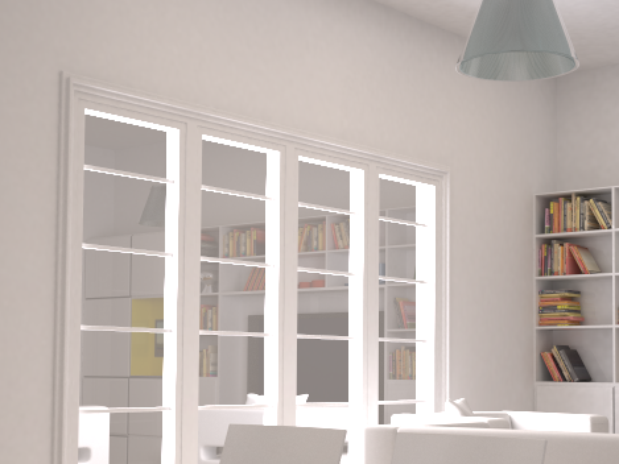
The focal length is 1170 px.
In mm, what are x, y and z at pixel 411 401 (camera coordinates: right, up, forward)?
(683, -1139, 7794)

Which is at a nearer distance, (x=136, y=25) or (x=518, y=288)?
(x=136, y=25)

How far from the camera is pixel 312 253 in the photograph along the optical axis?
713 centimetres

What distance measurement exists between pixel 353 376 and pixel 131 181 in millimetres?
2104

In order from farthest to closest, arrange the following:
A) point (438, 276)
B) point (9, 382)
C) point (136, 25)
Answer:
point (438, 276) → point (136, 25) → point (9, 382)

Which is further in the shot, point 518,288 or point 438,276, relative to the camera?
point 518,288

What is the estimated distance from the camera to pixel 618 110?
9149mm

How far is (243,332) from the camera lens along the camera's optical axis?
6.61 metres

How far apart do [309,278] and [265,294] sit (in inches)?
15.9

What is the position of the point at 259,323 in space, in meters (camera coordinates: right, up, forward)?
(-0.29, -0.53, 6.73)

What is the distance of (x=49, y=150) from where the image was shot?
563 cm

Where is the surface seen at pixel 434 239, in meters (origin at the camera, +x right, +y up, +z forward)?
(0.87, -0.05, 8.07)

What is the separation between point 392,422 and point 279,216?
1.39 metres

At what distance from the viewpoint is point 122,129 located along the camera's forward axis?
605 cm

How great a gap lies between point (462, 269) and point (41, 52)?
3728 mm

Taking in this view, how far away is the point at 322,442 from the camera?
346cm

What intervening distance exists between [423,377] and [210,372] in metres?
2.03

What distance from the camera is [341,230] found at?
7.36 metres

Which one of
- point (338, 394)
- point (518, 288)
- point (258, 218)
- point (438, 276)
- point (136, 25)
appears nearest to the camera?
point (136, 25)

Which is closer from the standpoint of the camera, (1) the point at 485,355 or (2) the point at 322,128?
(2) the point at 322,128

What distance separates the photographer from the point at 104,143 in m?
5.95

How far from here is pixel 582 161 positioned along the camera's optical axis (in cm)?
930

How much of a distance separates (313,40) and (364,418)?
7.78 ft
